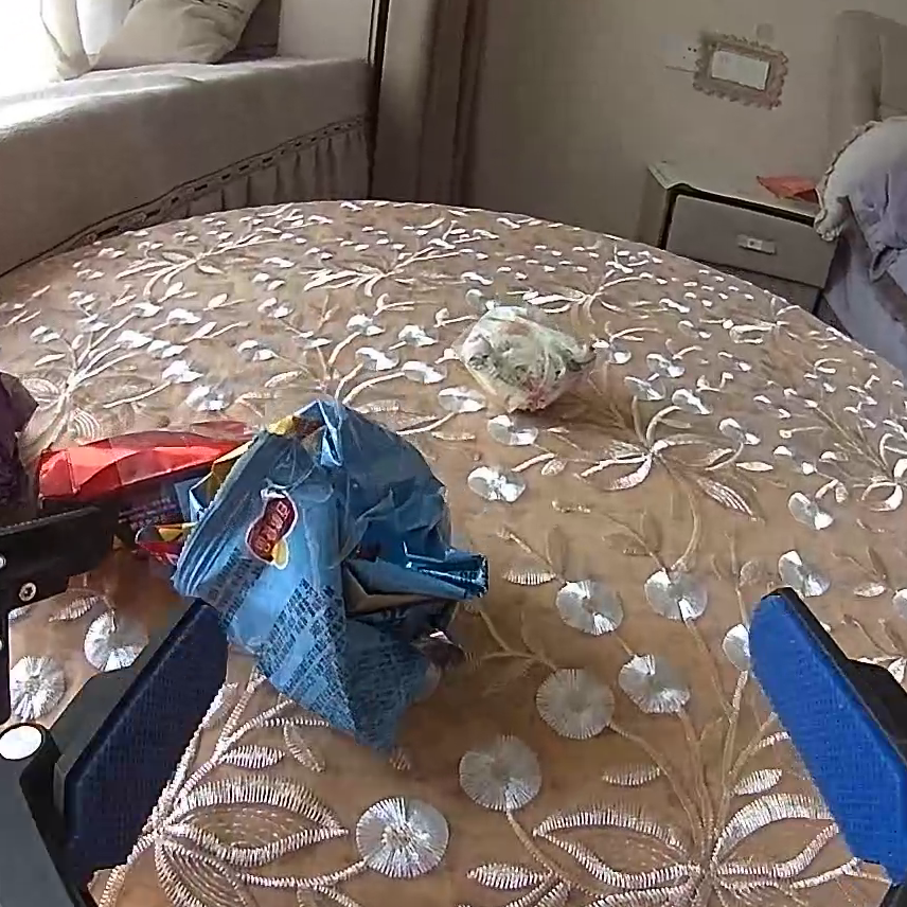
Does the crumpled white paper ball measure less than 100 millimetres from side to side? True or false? True
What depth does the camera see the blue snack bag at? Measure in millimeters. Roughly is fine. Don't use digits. One hundred forty-four millimetres
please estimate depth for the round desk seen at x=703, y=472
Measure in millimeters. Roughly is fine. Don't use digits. Two hundred ninety-seven millimetres
